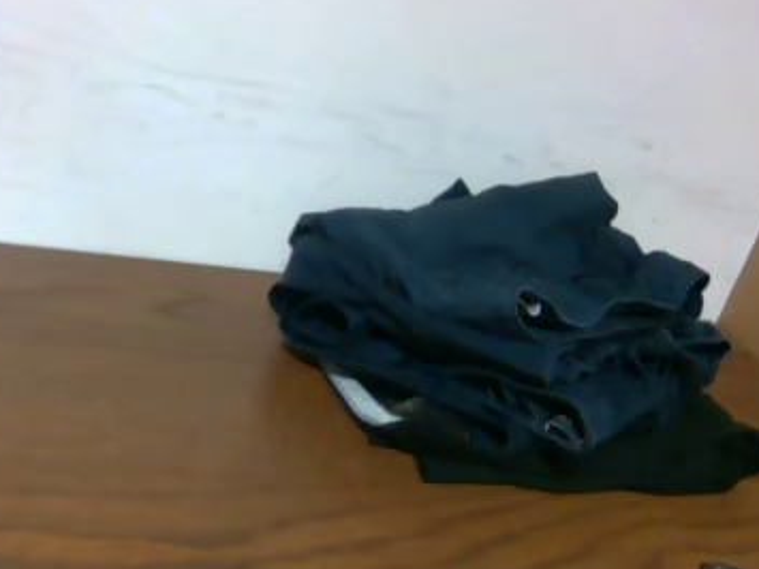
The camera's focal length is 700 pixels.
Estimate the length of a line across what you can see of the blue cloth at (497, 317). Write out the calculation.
Real span: about 27.4 cm
Edges: (285, 335), (701, 301)
Apparent span = sqrt((701 - 285)^2 + (335 - 301)^2) = 417 px
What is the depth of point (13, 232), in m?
0.58
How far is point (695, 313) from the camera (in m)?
0.46
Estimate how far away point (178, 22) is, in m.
0.52
